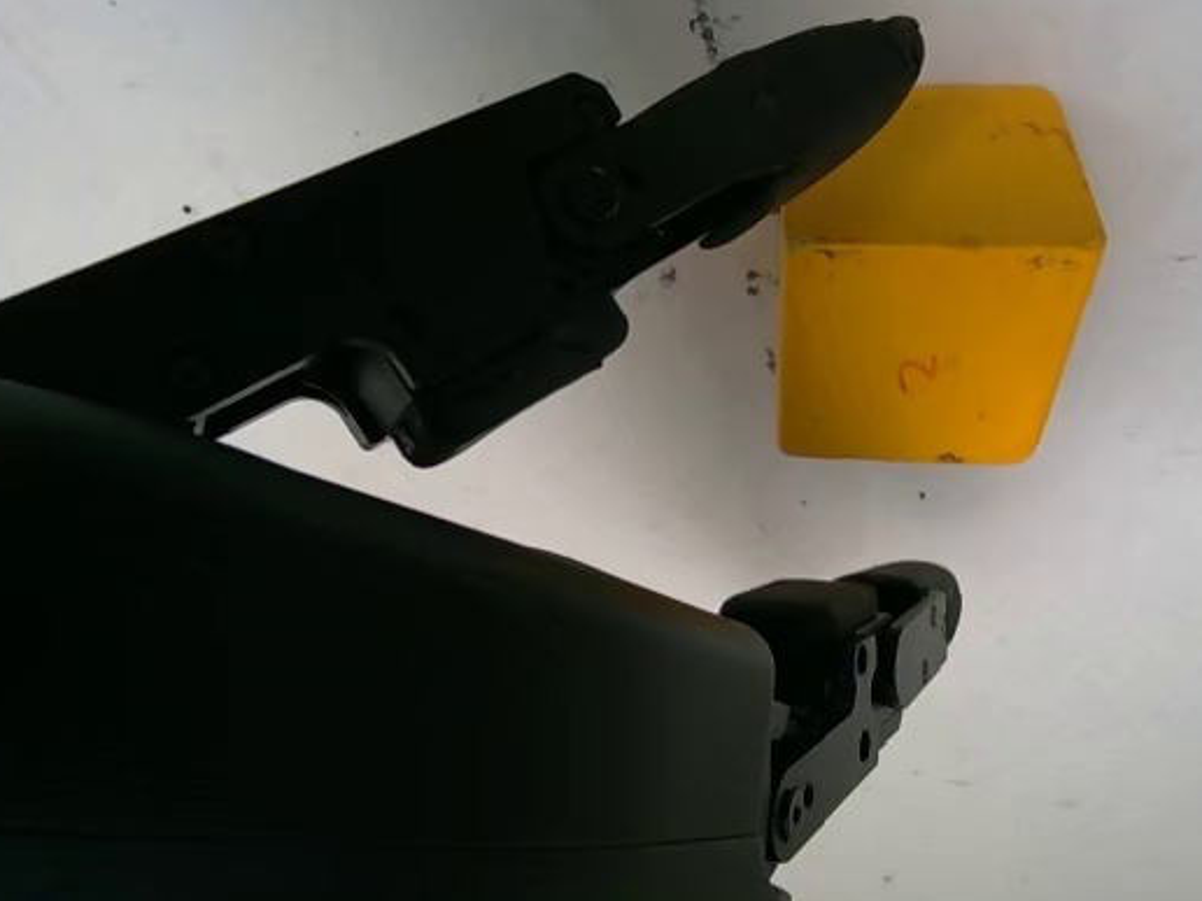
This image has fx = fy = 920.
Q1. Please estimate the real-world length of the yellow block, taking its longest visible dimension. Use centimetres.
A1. 6.6 cm

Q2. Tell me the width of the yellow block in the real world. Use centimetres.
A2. 4.7 cm

